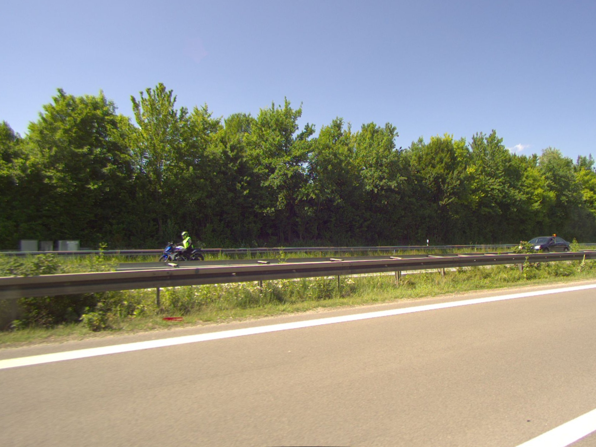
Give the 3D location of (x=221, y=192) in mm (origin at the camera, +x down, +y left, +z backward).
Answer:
(-2388, 6120, -29524)

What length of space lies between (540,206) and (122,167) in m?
52.4

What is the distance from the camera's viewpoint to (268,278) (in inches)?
291

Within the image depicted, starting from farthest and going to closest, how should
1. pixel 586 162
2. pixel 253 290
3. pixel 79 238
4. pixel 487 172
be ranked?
pixel 586 162 → pixel 487 172 → pixel 79 238 → pixel 253 290

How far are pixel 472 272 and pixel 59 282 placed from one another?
35.3 ft

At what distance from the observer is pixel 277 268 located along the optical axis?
7.46 metres

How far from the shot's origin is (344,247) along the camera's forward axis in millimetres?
30952

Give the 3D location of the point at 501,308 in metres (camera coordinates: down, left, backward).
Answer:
(1.56, -3.87, -6.83)

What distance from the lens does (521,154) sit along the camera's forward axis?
56.2 metres

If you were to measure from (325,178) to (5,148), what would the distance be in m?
23.5

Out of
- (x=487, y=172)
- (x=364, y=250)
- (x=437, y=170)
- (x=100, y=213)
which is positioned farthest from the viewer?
(x=487, y=172)

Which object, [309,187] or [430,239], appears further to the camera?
[430,239]

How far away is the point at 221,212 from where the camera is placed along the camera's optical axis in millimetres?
31140

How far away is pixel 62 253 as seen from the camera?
21.7 meters

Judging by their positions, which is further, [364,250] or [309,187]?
[364,250]

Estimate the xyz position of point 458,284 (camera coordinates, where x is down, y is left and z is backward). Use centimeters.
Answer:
(153, -420, -941)

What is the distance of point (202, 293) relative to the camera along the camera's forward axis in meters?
7.26

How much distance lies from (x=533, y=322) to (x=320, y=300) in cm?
383

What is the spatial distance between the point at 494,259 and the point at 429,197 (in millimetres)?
33037

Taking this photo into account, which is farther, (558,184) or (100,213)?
(558,184)

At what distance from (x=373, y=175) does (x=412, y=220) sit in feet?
26.4

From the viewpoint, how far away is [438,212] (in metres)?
41.0

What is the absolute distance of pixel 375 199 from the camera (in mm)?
35965
